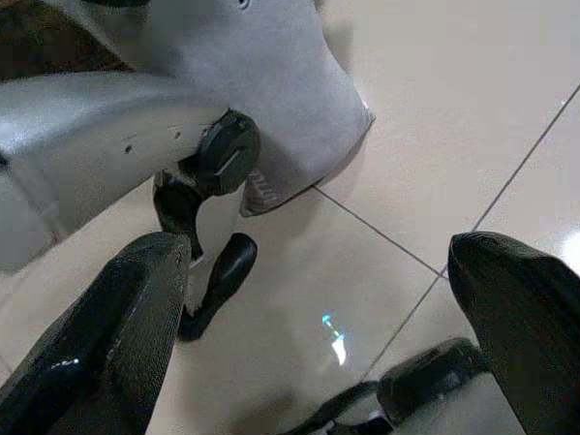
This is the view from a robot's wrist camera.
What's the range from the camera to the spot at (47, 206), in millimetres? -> The spot at (47, 206) sits about 223 mm away.
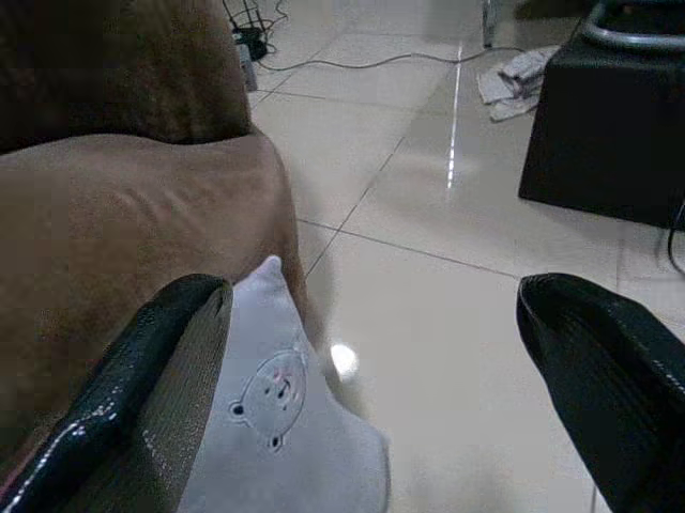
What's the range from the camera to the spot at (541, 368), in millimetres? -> The spot at (541, 368) sits about 95 mm away.
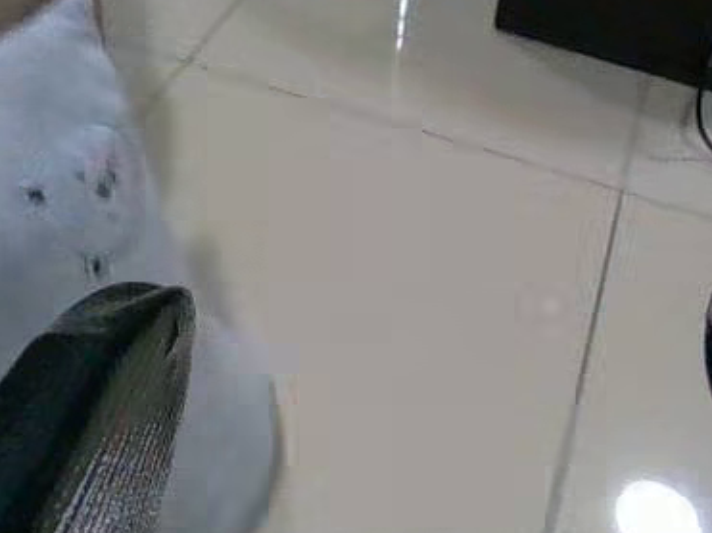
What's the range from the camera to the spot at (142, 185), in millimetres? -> The spot at (142, 185) sits about 472 mm away.
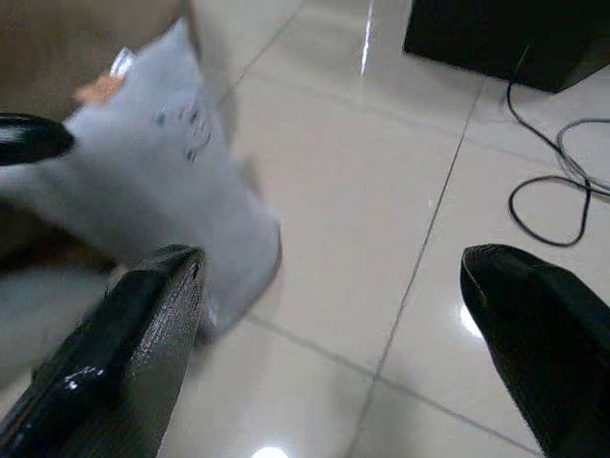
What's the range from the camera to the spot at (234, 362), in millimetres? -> The spot at (234, 362) sits about 629 mm away.
